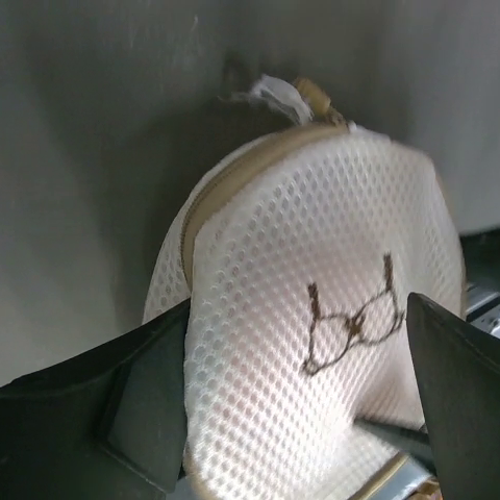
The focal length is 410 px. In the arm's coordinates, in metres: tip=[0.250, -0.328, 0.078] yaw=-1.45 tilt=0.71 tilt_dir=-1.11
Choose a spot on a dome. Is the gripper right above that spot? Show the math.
Dome: at (308, 240)
Spot straight below the gripper: (305, 303)
Error right in the picture ~ 0.007 m
Error up in the picture ~ 0.021 m
Picture right, in the arm's axes = (cos(yaw), sin(yaw)) = (cos(-1.45), sin(-1.45)) = (0.121, -0.993)
Picture up, in the arm's axes = (-sin(yaw), cos(yaw)) = (0.993, 0.121)
Move = error right * picture right + error up * picture up = 0.007 * (0.121, -0.993) + 0.021 * (0.993, 0.121) = (0.022, -0.004) m
Target = tip + move = (0.250, -0.328) + (0.022, -0.004) = (0.272, -0.332) m
Length of the move = sqrt(0.022**2 + (-0.004)**2) = 0.022 m
Lined up (within 0.02 m)? 0.022 >= 0.02, so no
